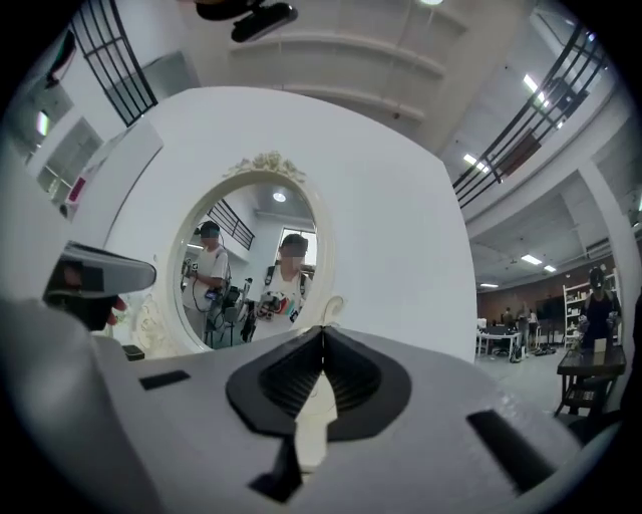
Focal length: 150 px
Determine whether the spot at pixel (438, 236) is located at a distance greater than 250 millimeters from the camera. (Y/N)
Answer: Y
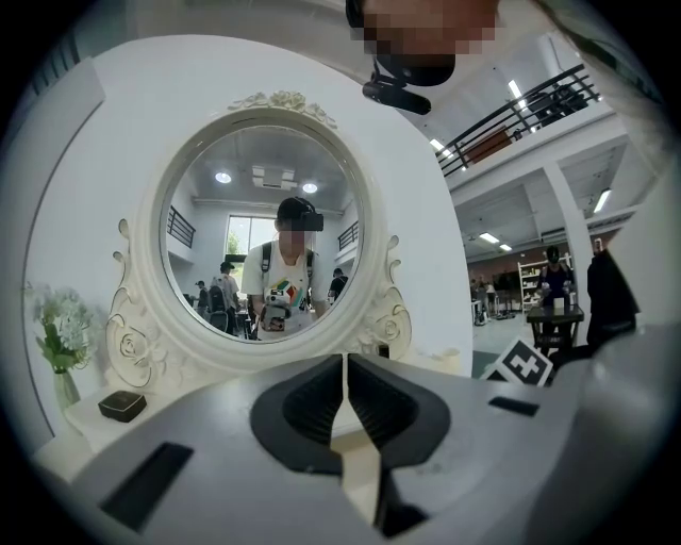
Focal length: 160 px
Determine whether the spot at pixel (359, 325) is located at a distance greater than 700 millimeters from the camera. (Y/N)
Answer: N
